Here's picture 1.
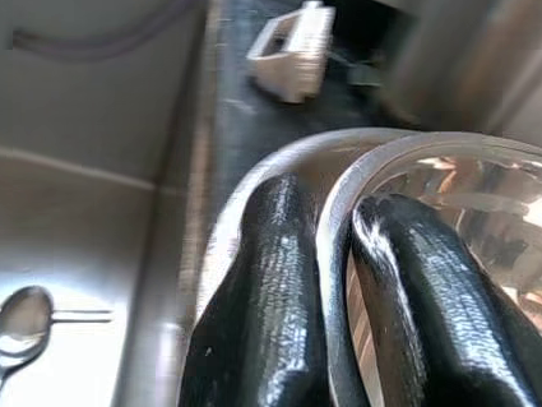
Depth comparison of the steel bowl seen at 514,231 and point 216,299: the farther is the steel bowl seen at 514,231.
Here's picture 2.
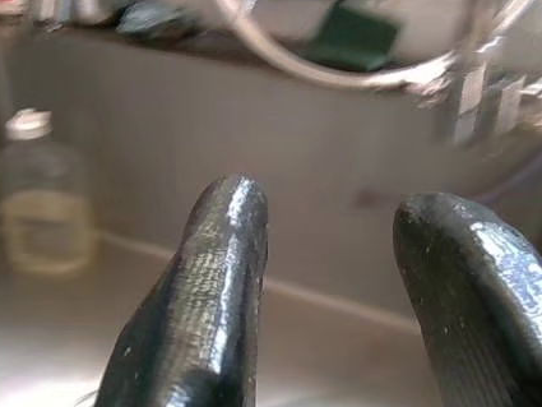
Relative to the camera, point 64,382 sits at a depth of 425 millimeters.
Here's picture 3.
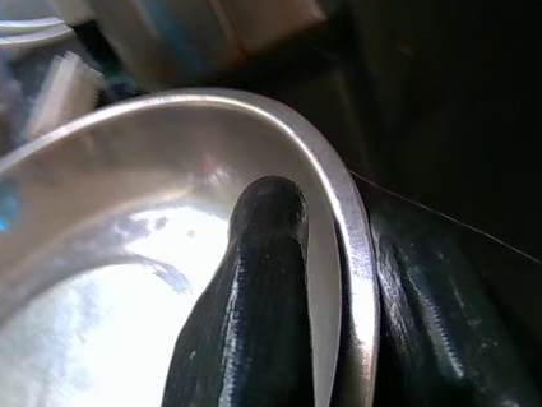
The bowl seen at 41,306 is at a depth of 176 millimeters.
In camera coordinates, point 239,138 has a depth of 150 millimeters.
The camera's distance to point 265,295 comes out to 66 millimeters.
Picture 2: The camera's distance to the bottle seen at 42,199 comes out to 488 millimeters.
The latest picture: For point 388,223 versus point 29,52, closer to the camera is point 388,223.
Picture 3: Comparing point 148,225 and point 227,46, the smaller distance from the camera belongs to point 148,225.
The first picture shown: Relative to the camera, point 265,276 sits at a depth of 68 millimeters.
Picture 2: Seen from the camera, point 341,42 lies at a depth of 418 millimeters.
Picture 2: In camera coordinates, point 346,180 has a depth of 443 millimeters.
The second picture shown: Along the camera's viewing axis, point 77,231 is 513 millimeters out.
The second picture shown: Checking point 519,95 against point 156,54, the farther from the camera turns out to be point 156,54.
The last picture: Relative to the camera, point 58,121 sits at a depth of 228 millimeters.
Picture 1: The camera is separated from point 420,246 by 74 millimeters.
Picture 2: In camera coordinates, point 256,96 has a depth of 431 millimeters.
